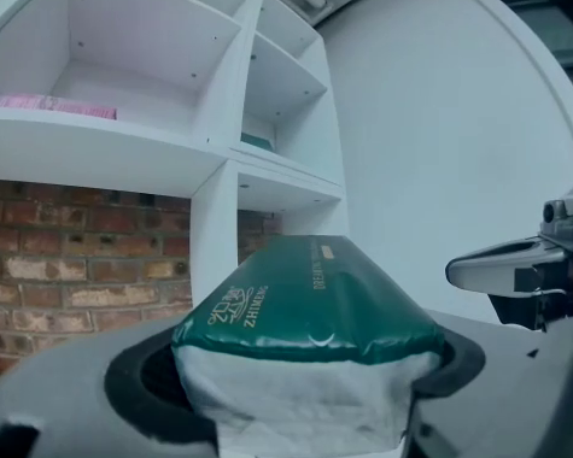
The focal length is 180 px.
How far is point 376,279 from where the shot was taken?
91 millimetres

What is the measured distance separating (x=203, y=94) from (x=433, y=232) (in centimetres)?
80.5

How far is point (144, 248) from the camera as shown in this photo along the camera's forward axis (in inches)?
15.57

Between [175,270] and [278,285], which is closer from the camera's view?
[278,285]

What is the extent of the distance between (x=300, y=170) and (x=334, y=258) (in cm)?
24.0

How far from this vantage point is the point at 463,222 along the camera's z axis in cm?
43.1

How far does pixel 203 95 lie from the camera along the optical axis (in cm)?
37.3

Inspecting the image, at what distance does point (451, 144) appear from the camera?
1.459 feet

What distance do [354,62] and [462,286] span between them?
1.155 meters

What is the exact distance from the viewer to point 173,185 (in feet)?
1.046

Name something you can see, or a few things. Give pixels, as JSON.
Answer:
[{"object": "pack", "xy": [310, 312]}]

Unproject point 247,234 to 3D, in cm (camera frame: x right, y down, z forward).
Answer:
(-12.5, 1.8, 58.5)

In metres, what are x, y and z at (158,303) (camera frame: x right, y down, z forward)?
(-0.327, 0.189, 0.403)

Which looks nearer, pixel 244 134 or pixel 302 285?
pixel 302 285

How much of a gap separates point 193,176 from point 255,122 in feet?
1.240

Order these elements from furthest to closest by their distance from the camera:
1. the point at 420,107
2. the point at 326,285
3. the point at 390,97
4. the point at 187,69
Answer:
the point at 390,97 → the point at 420,107 → the point at 187,69 → the point at 326,285

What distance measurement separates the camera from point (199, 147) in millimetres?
206

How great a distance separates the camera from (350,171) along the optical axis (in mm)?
764
